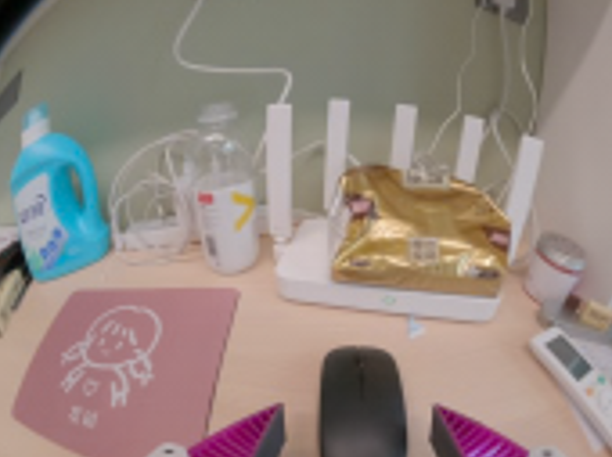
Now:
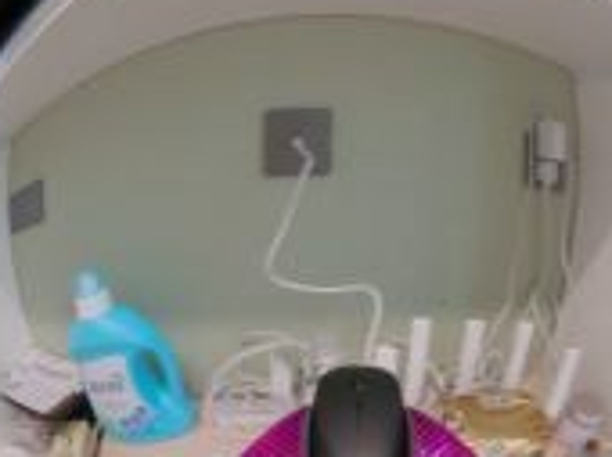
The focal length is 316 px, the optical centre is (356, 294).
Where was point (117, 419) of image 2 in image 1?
[37, 250]
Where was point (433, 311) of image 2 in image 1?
[365, 111]
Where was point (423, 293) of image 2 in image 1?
[354, 91]
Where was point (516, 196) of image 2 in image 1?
[467, 13]
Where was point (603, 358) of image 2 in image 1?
[582, 197]
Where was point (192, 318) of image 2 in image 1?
[118, 138]
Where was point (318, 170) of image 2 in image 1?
out of view
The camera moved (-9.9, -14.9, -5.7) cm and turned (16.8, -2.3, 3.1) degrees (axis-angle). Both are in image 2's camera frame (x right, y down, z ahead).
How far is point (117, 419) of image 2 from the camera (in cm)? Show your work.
Same point in image 1: (37, 250)
Lens distortion: too large to triangulate
Depth by eye: about 34.2 cm
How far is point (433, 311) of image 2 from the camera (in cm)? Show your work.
Same point in image 1: (365, 111)
Lens distortion: too large to triangulate
Depth by eye: about 48.0 cm
